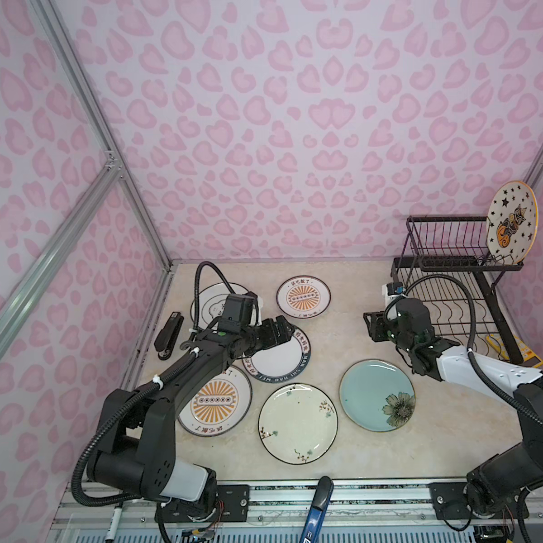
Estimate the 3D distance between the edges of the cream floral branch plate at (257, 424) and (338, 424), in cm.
20.3
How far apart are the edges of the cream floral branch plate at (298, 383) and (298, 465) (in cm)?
19.6
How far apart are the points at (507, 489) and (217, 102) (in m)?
1.05
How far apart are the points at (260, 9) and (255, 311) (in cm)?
64.9
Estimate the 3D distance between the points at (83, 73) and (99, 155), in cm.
18.7
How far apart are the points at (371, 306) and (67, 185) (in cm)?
87.9
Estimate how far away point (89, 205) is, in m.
0.81
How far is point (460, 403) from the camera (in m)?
0.90
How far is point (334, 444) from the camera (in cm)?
81.9
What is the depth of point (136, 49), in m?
0.77
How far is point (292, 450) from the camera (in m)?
0.81
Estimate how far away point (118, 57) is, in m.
0.78
